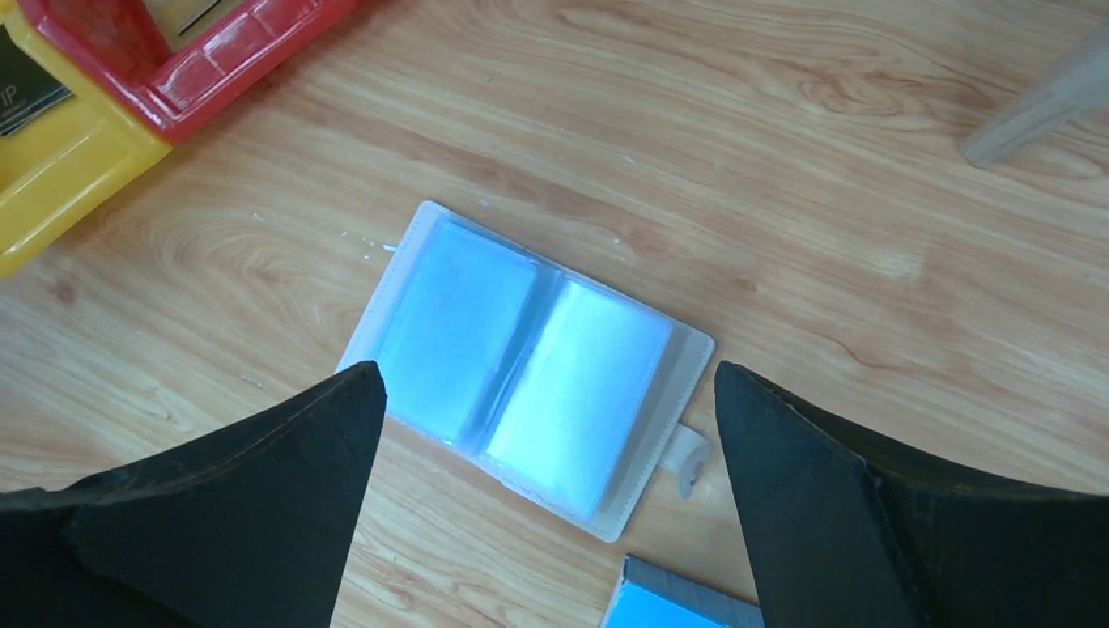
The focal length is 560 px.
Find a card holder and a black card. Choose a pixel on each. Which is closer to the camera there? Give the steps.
Card holder: pixel (540, 372), depth ≈ 25.5 cm
Black card: pixel (33, 90), depth ≈ 32.5 cm
Depths: 25.5 < 32.5
Answer: card holder
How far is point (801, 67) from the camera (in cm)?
26.4
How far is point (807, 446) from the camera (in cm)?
9.4
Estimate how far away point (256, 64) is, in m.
0.274
